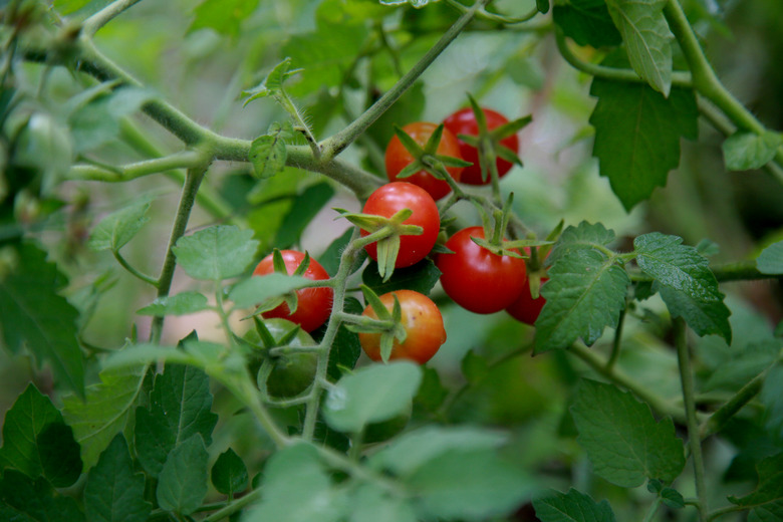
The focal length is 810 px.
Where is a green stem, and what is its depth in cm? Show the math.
Position in the image: (691, 412)
Opposite edges: (679, 317), (703, 520)
Span in the image = √((703 − 679)² + (520 − 317)²) = 204 px
Physical span ≈ 6.4 cm
Depth = focal length × physical span ÷ span in the image = 810 × 6.4 ÷ 204 = 25.4 cm
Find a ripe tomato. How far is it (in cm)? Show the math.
Position in the image: (480, 274)
Opposite edges: (446, 247), (516, 298)
Span in the image = √((516 − 446)² + (298 − 247)²) = 87 px
Physical span ≈ 2.5 cm
Depth = focal length × physical span ÷ span in the image = 810 × 2.5 ÷ 87 = 23.3 cm
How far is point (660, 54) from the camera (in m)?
0.23
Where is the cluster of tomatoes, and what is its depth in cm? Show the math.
Position in the image: (457, 266)
Opposite edges: (364, 350), (505, 117)
Span in the image = √((505 − 364)² + (350 − 117)²) = 272 px
Physical span ≈ 7.9 cm
Depth = focal length × physical span ÷ span in the image = 810 × 7.9 ÷ 272 = 23.5 cm
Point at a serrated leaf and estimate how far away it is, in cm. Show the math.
Position in the image: (639, 136)
Opposite edges: (627, 209), (647, 86)
Span in the image = √((647 − 627)² + (209 − 86)²) = 125 px
Physical span ≈ 4.3 cm
Depth = focal length × physical span ÷ span in the image = 810 × 4.3 ÷ 125 = 27.9 cm
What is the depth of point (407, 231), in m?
0.22
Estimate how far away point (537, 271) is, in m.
0.24
